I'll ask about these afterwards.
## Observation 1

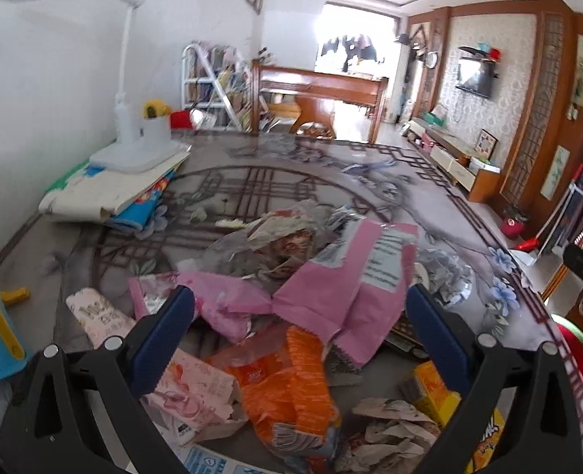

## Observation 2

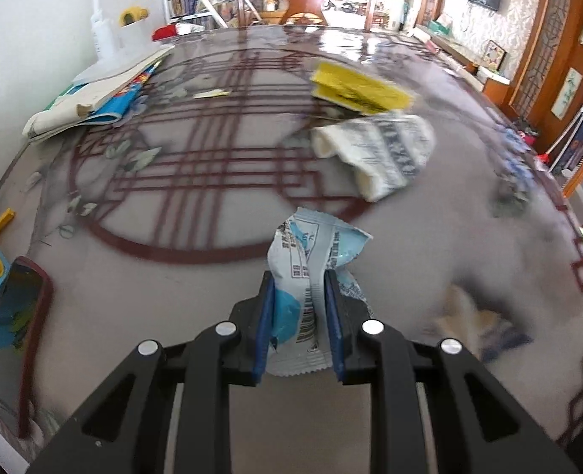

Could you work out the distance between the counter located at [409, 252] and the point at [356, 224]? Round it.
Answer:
0.04 meters
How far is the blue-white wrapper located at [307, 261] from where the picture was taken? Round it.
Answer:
0.12 meters
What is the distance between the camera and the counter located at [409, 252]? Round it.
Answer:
0.17 meters
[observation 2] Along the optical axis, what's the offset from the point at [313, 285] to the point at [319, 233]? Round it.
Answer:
0.02 meters
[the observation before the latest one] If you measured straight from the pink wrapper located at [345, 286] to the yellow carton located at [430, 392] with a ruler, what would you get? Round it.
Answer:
0.11 meters
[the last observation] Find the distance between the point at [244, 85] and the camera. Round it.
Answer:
0.30 meters
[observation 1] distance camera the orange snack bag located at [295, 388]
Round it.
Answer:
0.13 meters
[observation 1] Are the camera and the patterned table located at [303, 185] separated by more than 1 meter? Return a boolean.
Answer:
false
